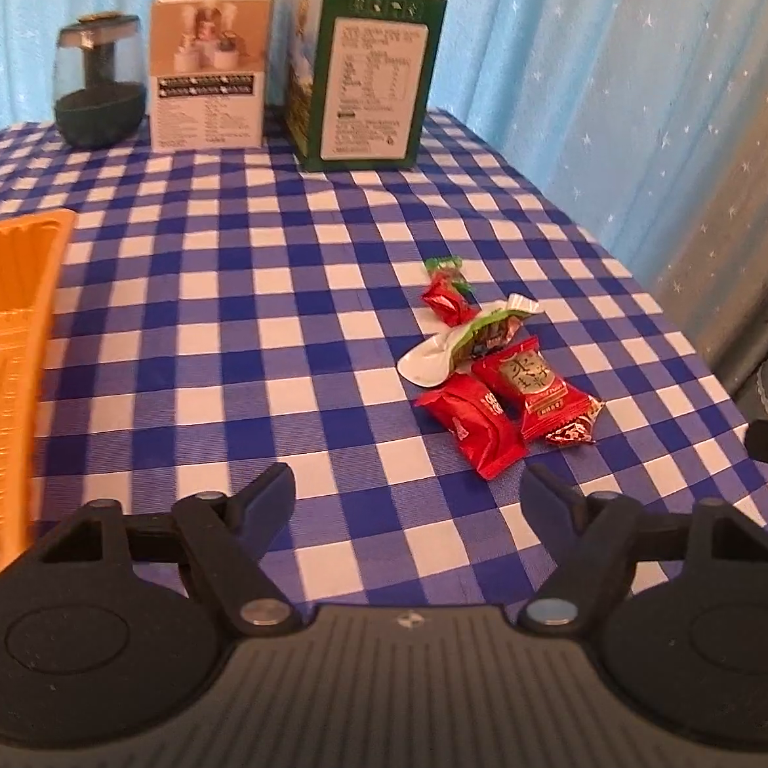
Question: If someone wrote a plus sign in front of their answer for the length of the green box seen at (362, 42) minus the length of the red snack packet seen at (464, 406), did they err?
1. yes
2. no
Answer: 2

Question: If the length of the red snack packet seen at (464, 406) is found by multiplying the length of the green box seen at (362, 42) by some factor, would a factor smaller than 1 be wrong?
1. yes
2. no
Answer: 2

